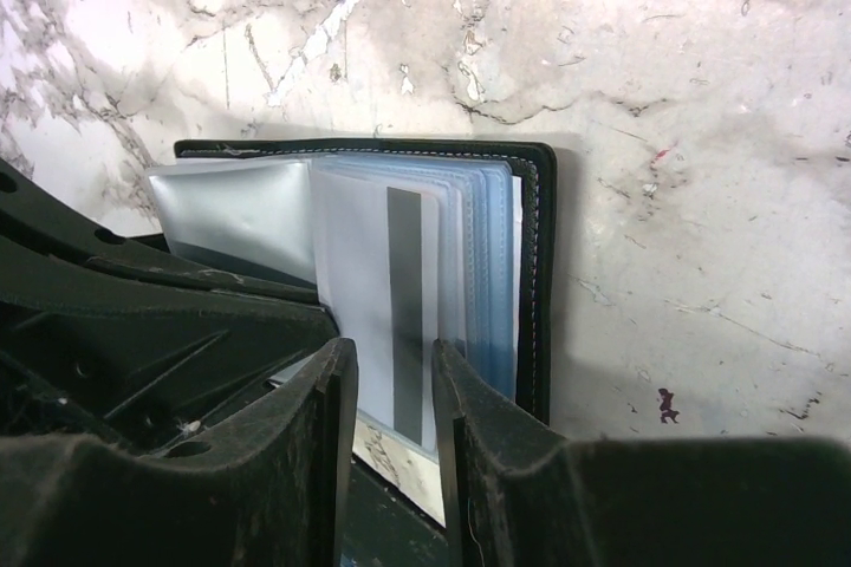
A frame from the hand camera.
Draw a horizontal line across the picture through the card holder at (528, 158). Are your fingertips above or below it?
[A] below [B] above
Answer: A
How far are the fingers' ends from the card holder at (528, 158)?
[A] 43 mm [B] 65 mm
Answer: B
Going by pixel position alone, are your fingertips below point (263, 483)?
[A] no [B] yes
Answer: A
